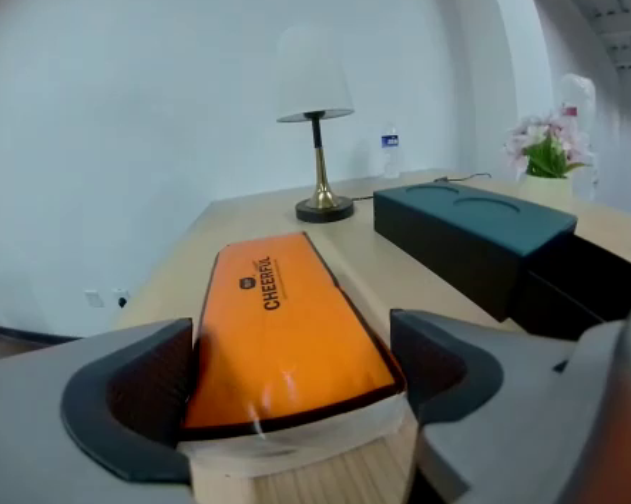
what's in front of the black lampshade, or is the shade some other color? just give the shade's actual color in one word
white
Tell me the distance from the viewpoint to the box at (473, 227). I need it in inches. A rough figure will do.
7 inches, roughly.
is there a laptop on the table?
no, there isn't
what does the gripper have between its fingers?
an orange pack labeled cheerful
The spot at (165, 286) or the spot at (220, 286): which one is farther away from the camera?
I think the spot at (165, 286).
